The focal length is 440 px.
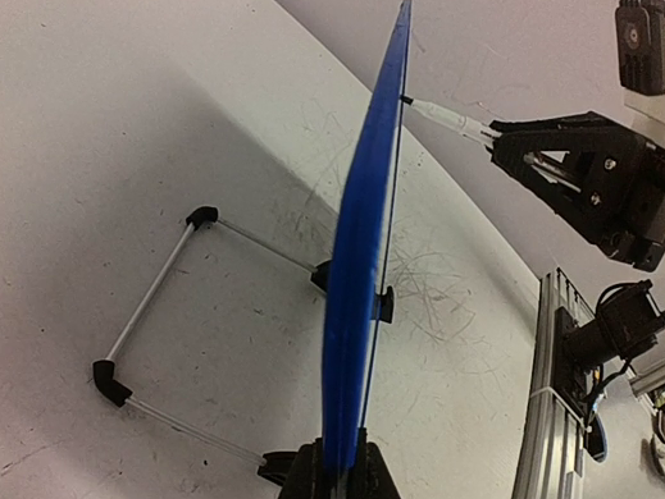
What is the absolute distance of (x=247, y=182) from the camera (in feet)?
1.189

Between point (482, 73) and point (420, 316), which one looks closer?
point (420, 316)

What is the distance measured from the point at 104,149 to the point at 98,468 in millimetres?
216

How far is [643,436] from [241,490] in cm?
76.6

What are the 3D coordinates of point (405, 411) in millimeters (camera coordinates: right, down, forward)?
(56, 126, 320)

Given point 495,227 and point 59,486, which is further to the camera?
point 495,227

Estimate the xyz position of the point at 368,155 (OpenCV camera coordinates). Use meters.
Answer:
(0.006, -0.015, 0.069)

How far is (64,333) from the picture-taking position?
199 millimetres

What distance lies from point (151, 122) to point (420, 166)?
1.310 ft

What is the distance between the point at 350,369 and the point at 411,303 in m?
0.347

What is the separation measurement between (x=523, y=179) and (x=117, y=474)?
25.8 cm

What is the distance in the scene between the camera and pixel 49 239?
0.219 m

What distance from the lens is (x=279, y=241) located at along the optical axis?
34.6cm

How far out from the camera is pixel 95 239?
0.240m

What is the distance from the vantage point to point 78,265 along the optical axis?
0.735 ft

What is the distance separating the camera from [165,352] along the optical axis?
9.11 inches

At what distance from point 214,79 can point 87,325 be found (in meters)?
0.303

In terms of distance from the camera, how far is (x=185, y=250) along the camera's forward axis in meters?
0.282

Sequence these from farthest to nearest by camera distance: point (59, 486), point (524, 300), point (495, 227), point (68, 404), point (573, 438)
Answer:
point (495, 227), point (524, 300), point (573, 438), point (68, 404), point (59, 486)

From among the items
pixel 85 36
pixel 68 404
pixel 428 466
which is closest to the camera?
pixel 68 404

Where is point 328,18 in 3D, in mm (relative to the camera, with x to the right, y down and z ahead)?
(-8, -402, 688)

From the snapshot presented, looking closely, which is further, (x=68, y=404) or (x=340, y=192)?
(x=340, y=192)

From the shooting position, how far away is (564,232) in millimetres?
645
